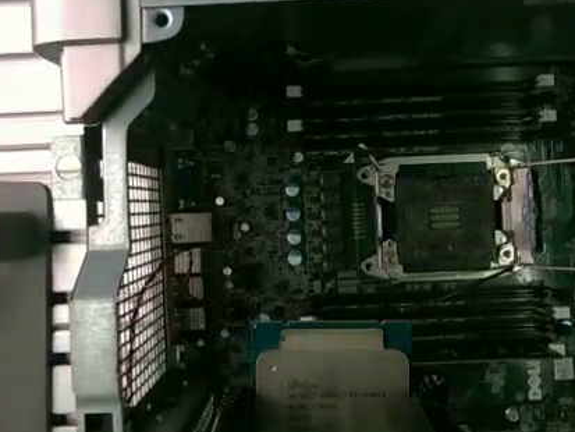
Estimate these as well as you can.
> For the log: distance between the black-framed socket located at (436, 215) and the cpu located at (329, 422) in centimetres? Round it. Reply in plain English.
The black-framed socket located at (436, 215) and the cpu located at (329, 422) sit about 21 cm from each other.
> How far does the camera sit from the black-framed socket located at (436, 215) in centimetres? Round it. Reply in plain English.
The distance from the camera to the black-framed socket located at (436, 215) is 33 cm.
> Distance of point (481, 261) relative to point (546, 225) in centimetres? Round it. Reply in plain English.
The real-world distance between point (546, 225) and point (481, 261) is approximately 5 cm.
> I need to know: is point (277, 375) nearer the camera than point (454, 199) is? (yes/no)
Yes.
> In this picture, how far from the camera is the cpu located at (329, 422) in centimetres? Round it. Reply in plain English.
From where the picture was taken, the cpu located at (329, 422) is about 15 cm away.
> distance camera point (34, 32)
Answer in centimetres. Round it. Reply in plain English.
Point (34, 32) has a depth from the camera of 19 cm.
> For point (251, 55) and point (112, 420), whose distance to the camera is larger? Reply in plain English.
Of point (251, 55) and point (112, 420), the more distant from the viewpoint is point (251, 55).
